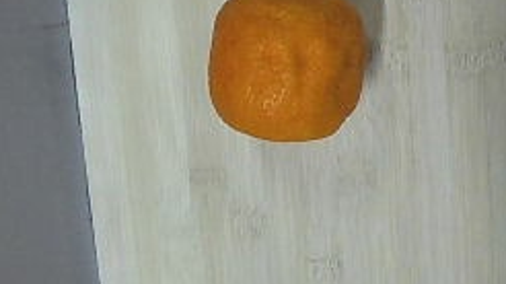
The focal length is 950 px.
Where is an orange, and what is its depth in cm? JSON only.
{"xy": [286, 42], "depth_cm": 41.0}
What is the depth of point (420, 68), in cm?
47.6
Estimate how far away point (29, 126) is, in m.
0.494
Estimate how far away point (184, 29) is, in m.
0.475
